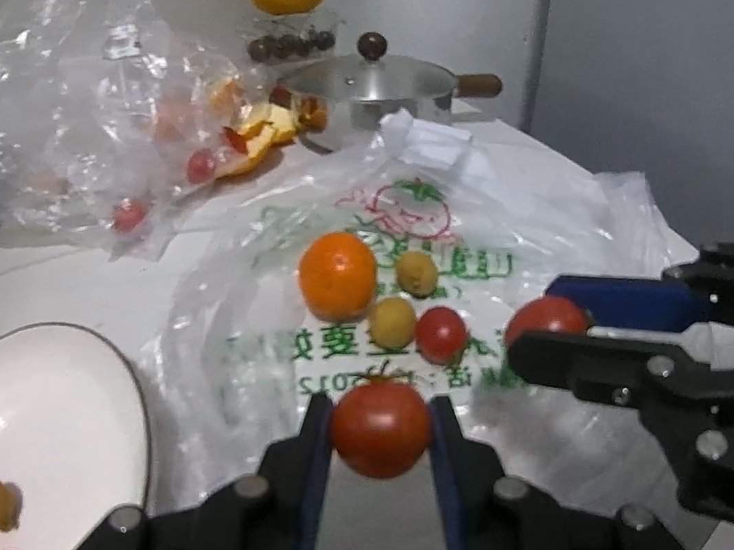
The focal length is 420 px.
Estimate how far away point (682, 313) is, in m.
0.115
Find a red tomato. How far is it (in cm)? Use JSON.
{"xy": [381, 435], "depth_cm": 10.5}
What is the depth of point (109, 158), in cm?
25.1
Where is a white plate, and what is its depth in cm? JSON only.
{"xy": [56, 382], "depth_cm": 17.8}
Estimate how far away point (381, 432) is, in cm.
10.5
